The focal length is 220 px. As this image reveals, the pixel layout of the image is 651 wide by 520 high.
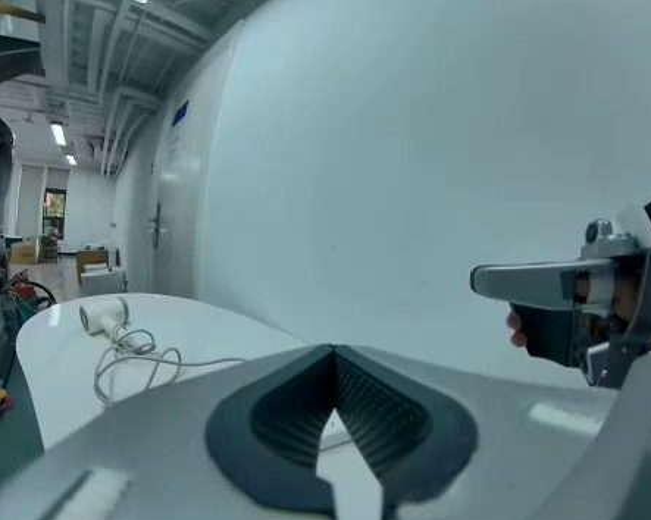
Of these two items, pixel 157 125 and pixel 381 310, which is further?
pixel 157 125

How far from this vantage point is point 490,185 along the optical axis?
30.2 centimetres

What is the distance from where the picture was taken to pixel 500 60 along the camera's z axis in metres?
0.245

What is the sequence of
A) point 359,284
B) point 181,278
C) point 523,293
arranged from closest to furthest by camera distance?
point 523,293
point 359,284
point 181,278

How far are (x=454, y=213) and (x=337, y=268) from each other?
262 millimetres

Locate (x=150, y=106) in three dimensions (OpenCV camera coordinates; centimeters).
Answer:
(-177.5, -148.2, 157.3)

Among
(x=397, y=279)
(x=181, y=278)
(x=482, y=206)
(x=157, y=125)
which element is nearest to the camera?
(x=482, y=206)

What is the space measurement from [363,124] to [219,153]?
0.637 metres

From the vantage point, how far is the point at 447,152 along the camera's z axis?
0.335m

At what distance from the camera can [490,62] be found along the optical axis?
0.257 meters

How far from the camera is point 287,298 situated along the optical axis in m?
0.586

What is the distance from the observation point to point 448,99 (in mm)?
317

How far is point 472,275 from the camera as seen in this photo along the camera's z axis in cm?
15.5

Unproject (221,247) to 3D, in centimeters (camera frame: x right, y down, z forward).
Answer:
(-38.4, -4.1, 77.8)

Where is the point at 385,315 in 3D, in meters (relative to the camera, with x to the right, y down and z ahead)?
(0.118, 0.110, 0.428)

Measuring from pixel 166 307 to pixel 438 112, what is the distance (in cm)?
88.0

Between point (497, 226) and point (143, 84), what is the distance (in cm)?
282.2

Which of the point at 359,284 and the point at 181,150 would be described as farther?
the point at 181,150

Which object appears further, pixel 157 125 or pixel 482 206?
pixel 157 125

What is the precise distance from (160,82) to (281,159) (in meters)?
2.151

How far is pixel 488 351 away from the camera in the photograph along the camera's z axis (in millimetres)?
320

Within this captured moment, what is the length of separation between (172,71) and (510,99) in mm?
2411

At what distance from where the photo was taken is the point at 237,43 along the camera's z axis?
2.448ft
